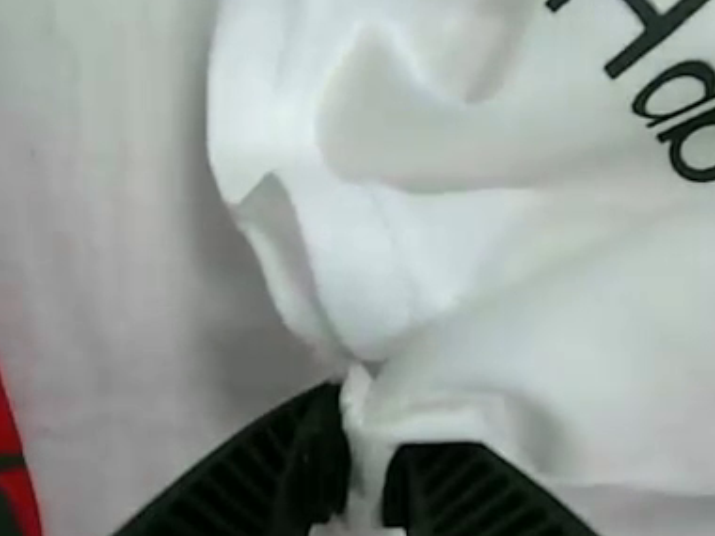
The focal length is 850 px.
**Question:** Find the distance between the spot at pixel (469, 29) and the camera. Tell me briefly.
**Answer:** 14.0 cm, roughly.

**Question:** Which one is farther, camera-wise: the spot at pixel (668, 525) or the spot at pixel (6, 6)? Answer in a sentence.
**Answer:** The spot at pixel (6, 6), it's more distant.

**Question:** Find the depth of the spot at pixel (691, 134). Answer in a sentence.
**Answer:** It's about 13.4 cm away.

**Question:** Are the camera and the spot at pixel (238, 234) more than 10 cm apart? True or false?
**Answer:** true

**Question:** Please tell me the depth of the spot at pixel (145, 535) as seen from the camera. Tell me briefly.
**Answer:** Depth: 9.6 cm.

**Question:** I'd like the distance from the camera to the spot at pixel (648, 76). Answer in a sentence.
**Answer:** I'd estimate 13.4 cm.

